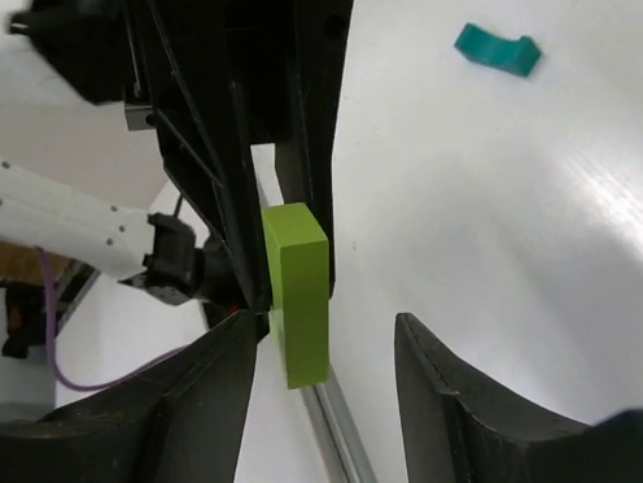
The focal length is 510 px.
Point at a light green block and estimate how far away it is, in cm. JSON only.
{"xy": [296, 238], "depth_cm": 13.3}
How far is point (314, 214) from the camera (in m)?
0.155
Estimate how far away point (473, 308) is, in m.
0.416
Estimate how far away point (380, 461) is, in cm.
44.0
